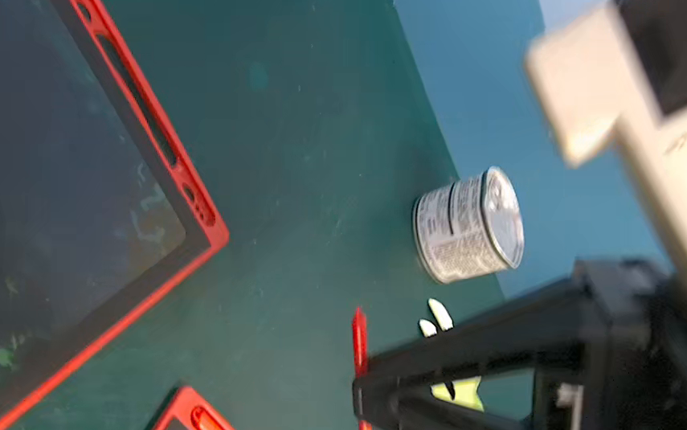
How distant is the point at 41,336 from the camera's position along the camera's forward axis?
0.187 meters

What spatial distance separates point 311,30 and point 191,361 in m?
0.234

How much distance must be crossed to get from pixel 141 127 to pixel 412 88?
29.6cm

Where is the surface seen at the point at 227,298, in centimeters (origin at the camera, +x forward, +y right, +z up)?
(26.1, -5.7, -4.0)

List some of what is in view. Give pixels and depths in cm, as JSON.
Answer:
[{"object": "tin", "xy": [468, 227], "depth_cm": 40.1}]

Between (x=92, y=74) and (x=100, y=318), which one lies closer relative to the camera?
(x=100, y=318)

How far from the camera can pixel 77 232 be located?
209mm

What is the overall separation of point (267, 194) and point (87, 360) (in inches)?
5.27

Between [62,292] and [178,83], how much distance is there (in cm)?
11.7

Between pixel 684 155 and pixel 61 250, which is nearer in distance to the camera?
pixel 684 155

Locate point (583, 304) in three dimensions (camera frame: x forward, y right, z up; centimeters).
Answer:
(15.6, 6.9, -2.5)

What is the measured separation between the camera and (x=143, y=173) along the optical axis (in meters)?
0.242

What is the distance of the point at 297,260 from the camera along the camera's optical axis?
310 mm

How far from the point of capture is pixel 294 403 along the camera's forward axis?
277 mm

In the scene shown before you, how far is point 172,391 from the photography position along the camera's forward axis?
0.729ft

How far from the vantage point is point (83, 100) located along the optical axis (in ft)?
0.748

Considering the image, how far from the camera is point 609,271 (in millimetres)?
171

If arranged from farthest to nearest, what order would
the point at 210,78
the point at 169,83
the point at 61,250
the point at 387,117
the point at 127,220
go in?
the point at 387,117 > the point at 210,78 > the point at 169,83 > the point at 127,220 > the point at 61,250
